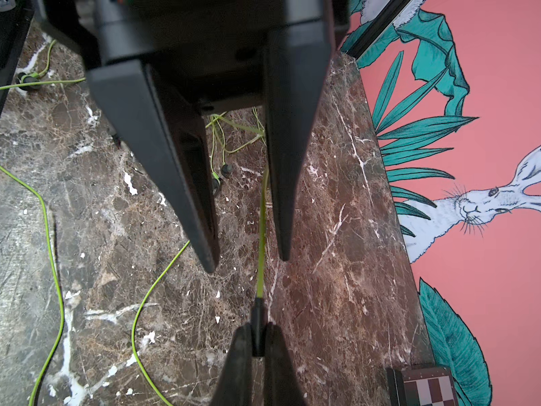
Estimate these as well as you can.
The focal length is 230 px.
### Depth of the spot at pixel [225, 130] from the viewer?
Roughly 394 mm.

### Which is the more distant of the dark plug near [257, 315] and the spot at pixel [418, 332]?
The spot at pixel [418, 332].

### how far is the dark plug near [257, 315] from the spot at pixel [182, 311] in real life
Roughly 226 mm.

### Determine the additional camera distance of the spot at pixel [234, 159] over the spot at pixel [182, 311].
Roughly 111 mm.

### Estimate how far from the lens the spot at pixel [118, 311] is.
Roughly 242 mm.

